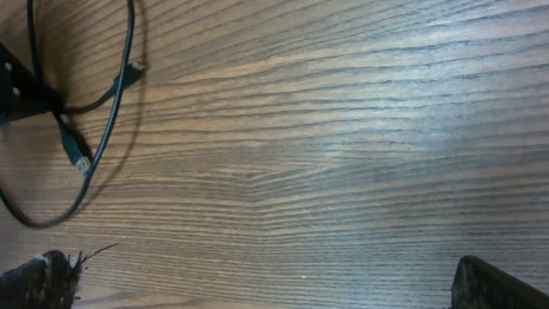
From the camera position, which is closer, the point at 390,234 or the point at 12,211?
the point at 390,234

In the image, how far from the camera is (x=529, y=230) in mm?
195

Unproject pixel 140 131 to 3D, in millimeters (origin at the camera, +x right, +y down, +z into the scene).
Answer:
(-105, -18, 297)

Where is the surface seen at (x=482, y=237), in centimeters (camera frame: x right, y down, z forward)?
(10.9, 4.3, 20.4)

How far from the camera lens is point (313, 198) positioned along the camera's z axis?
0.794ft

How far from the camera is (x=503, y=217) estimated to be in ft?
0.653

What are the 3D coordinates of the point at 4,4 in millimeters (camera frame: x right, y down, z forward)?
(-262, -146, 356)

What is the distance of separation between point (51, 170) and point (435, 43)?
0.335m

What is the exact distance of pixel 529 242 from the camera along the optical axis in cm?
19.5

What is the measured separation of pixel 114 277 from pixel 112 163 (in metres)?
0.098

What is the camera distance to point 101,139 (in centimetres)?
30.6

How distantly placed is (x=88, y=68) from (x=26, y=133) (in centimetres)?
10.6

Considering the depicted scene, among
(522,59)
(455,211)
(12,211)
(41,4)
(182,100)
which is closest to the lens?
(522,59)

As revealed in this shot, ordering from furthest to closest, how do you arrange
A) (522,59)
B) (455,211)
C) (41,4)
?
(41,4) > (455,211) > (522,59)

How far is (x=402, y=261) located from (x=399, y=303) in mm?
25

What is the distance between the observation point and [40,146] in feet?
1.155

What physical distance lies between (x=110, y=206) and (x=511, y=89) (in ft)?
0.976

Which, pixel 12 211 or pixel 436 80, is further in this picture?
pixel 12 211

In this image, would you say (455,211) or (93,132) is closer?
(455,211)

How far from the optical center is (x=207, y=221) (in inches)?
10.97

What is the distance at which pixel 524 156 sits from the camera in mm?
192

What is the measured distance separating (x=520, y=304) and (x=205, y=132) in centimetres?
22.5

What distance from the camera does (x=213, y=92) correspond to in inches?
10.44
